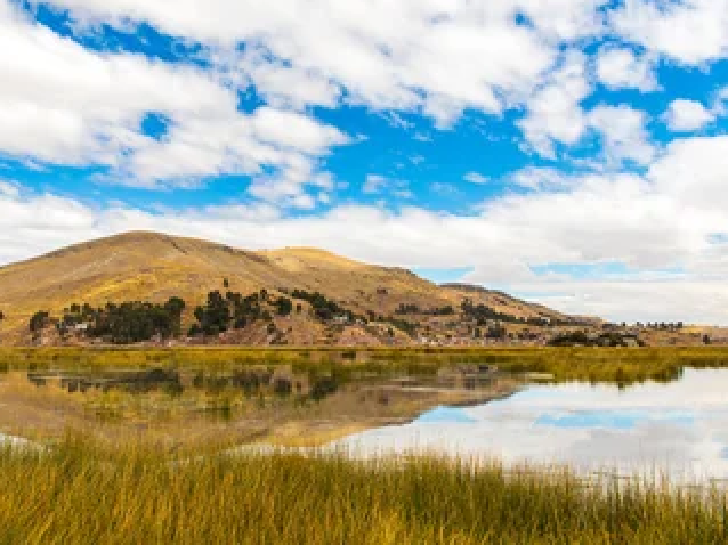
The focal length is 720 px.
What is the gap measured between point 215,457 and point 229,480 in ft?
8.89

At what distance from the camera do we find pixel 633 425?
2694cm

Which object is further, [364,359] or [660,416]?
[364,359]

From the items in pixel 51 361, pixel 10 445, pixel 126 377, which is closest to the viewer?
pixel 10 445

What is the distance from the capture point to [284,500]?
10658 millimetres

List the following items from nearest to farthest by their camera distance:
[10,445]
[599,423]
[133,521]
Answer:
[133,521]
[10,445]
[599,423]

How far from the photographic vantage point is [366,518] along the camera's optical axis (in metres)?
9.81

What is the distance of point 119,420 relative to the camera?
24.0 metres

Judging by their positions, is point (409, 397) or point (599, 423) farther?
point (409, 397)

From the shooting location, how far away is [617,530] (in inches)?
408

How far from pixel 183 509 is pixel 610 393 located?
34.6 meters

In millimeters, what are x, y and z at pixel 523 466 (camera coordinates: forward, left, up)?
(15368, -3184, -3892)

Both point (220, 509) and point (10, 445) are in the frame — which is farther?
point (10, 445)

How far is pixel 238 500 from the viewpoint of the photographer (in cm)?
1046

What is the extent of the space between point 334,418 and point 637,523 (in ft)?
58.0

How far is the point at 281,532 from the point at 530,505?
4217 mm

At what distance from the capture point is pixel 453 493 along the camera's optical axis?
38.8 ft

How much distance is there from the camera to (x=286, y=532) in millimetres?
8488

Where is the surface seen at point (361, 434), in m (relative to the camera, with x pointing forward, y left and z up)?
(23.08, 0.14, -4.98)

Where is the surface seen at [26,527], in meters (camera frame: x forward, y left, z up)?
(7.56, 3.50, -2.63)

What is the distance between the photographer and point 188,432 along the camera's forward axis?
20.6 m

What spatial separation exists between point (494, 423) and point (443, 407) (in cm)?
598

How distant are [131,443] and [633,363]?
57818mm
